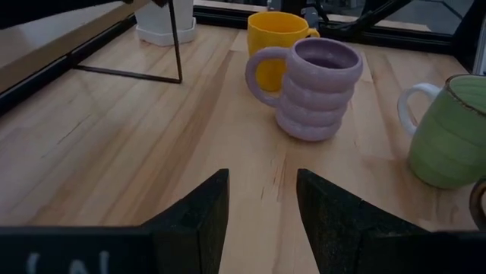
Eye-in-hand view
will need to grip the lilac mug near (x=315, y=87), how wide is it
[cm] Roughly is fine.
About 13 centimeters across.
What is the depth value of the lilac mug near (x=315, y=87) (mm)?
260 millimeters from the camera.
